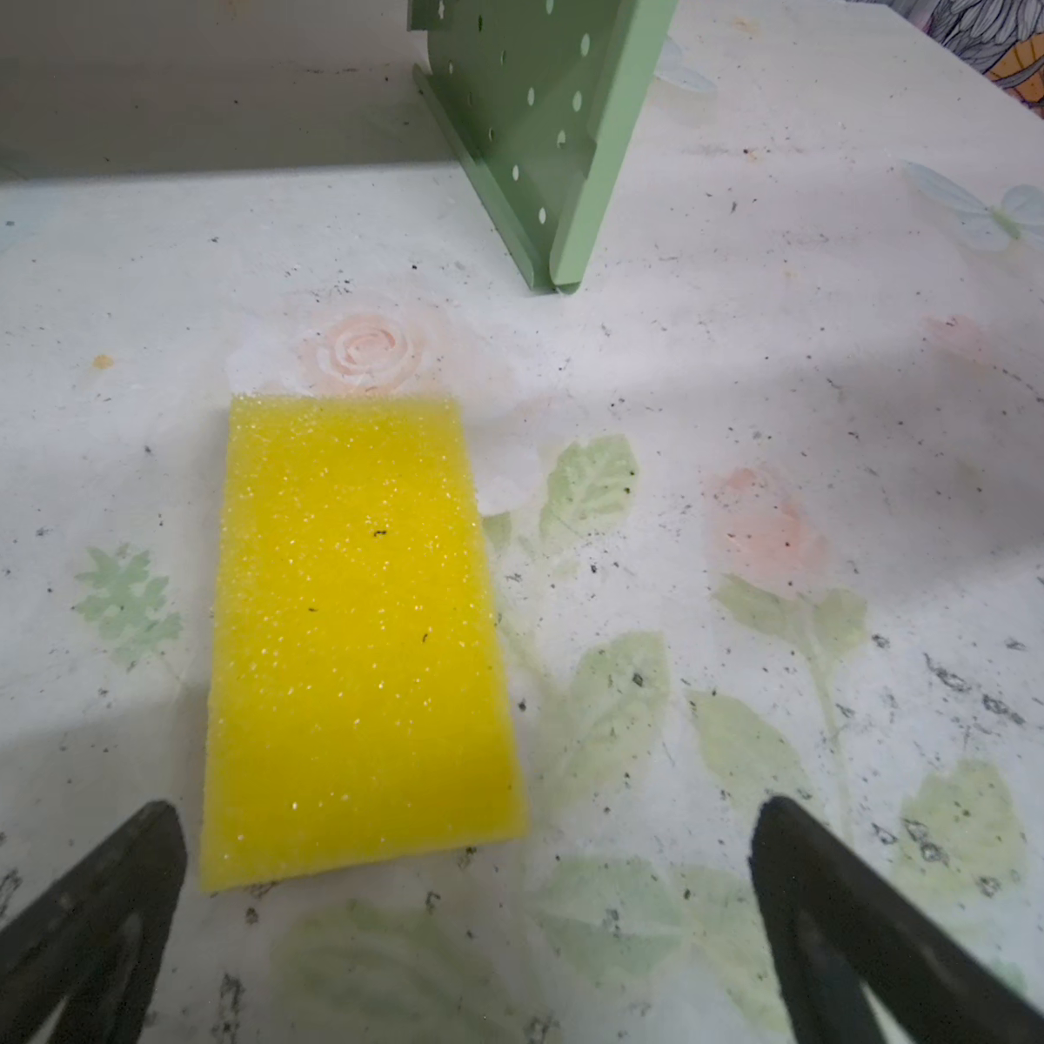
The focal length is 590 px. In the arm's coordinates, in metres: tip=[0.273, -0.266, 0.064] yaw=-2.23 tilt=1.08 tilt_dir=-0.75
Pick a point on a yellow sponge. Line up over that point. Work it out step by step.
Yellow sponge: at (362, 733)
Where the gripper would land: (429, 874)
Error right in the image ~ -0.018 m
Error up in the image ~ 0.024 m
Image right, in the arm's axes = (cos(yaw), sin(yaw)) = (cos(-2.23), sin(-2.23)) = (-0.612, -0.790)
Image up, in the arm's axes = (-sin(yaw), cos(yaw)) = (0.790, -0.612)
Move = error right * image right + error up * image up = -0.018 * (-0.612, -0.790) + 0.024 * (0.790, -0.612) = (0.030, 0.000) m
Goal = tip + move = (0.273, -0.266) + (0.030, 0.000) = (0.303, -0.266) m
Length of the move = sqrt(0.030**2 + 0.000**2) = 0.030 m
Lined up before the move (within 0.02 m)? 0.030 >= 0.02, so no
